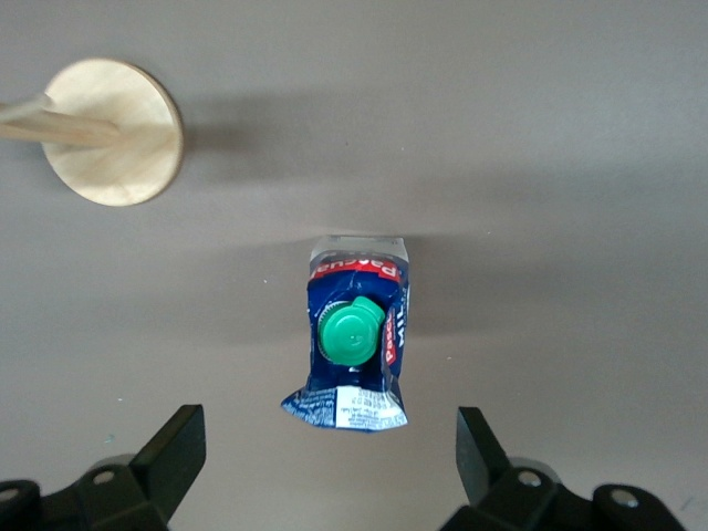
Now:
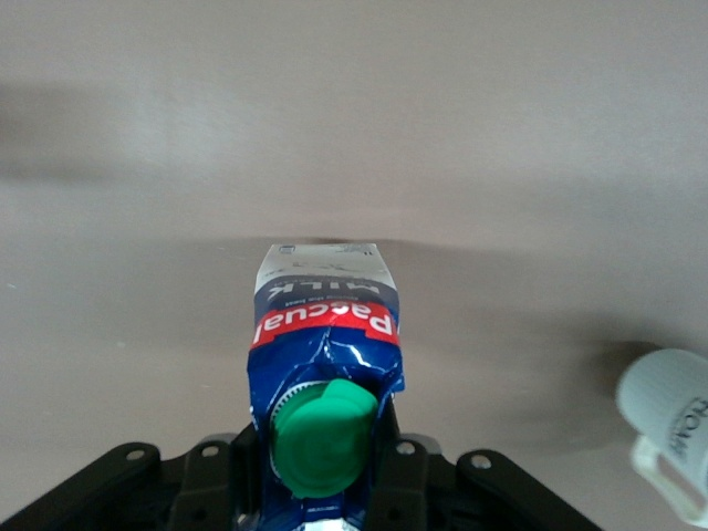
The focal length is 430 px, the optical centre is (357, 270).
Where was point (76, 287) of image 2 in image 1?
hidden
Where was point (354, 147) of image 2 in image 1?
[595, 119]
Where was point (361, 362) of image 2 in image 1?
moved
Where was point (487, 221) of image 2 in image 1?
out of view
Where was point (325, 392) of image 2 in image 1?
moved
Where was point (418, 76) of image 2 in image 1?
[657, 47]
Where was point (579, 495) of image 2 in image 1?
out of view
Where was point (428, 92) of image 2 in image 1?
[666, 61]
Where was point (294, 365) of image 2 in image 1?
moved
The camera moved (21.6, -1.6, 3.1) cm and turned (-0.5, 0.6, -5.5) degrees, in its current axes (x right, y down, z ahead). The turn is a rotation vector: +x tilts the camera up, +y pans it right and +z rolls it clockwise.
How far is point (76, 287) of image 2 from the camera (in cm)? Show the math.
Match in image 1: hidden, so can't triangulate
Depth ≈ 37.6 cm
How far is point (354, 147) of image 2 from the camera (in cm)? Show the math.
Match in image 1: (595, 119)
Lens distortion: small
With the camera's turn undone = (595, 119) rotated by (0.5, -0.6, 5.5) degrees = (603, 139)
Disparity in x = 603 - 354 = 249 px
Pixels from centre = 603 - 357 = 246 px
Depth = (focal length × move right - pixels from centre × move ahead) / disparity = (430 × 21.6 - 246 × 3.1) / 249 = (9288 - 762.6) / 249 = 8525.4 / 249 = 34.2 cm
